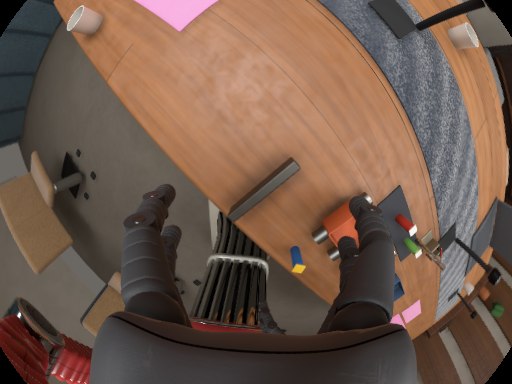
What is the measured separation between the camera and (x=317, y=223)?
41.8 cm

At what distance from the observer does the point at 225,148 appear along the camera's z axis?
0.365 metres

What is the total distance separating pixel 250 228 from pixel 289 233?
0.097m

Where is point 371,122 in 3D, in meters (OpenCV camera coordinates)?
(0.258, -0.155, 0.324)

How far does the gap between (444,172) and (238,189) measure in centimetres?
62.9

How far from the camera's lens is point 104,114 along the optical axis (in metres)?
1.011

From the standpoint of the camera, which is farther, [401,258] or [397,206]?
[401,258]

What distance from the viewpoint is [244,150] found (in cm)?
36.5

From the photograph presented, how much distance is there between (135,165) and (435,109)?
1669 millimetres

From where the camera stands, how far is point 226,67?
30.3 cm

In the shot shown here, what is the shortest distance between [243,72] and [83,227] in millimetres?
2497

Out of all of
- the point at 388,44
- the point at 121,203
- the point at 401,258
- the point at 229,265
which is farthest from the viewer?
the point at 121,203

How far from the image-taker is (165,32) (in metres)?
0.265

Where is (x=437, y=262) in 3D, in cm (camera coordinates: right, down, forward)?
(52.7, 20.5, 30.1)

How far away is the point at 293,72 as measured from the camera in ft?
0.989

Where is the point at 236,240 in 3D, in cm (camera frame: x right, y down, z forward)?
(-9.2, 22.9, 82.6)

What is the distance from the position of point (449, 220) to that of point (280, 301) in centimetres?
165.5

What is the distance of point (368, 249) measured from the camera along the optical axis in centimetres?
6.2

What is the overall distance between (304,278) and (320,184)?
29.8cm

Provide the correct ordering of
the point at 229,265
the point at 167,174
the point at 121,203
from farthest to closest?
the point at 121,203, the point at 167,174, the point at 229,265

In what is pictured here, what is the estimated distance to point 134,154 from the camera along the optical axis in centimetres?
112.9

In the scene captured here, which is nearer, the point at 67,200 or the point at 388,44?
the point at 388,44

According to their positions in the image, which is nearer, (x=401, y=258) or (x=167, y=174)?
(x=401, y=258)
